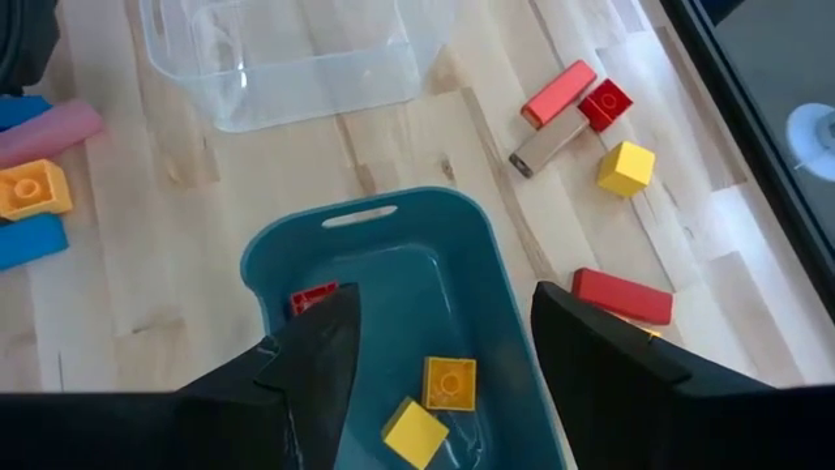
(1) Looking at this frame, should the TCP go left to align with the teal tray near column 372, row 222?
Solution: Yes
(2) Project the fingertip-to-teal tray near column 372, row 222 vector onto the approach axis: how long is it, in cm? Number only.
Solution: 16
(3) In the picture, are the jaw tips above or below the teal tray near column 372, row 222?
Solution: Below
